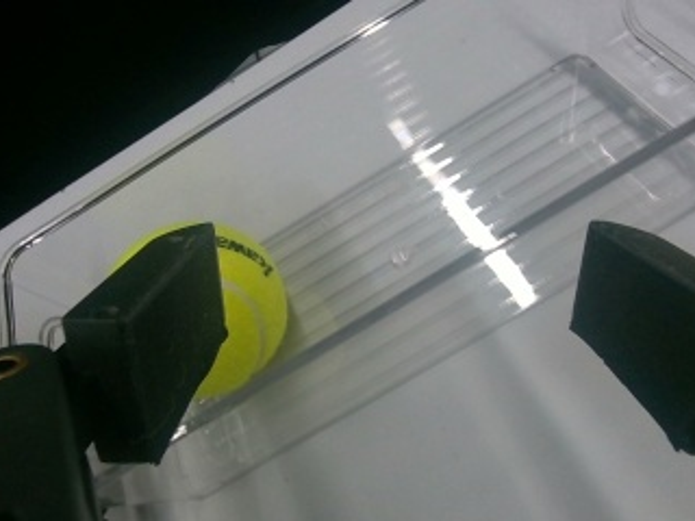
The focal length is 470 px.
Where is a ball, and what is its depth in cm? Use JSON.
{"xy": [250, 276], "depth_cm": 17.1}
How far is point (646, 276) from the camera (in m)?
0.08
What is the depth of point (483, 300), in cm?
19.1
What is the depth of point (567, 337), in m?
0.18
